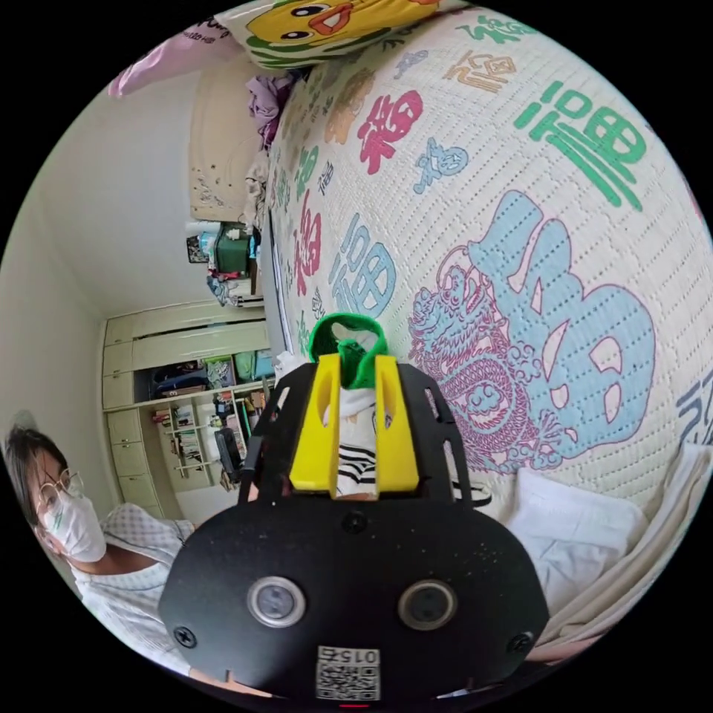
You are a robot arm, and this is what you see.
### Compare the depth of pixel column 431, row 214 and pixel column 342, row 284; which is closer to the camera?
Weighing pixel column 431, row 214 against pixel column 342, row 284 for camera distance, the nearer is pixel column 431, row 214.

### Find the depth of pixel column 365, row 292. Round it.
The scene depth at pixel column 365, row 292 is 23cm.

### Could you check which is nearer to the camera, pixel column 379, row 271 or pixel column 205, row 292?
When pixel column 379, row 271 and pixel column 205, row 292 are compared by distance to the camera, the closer is pixel column 379, row 271.

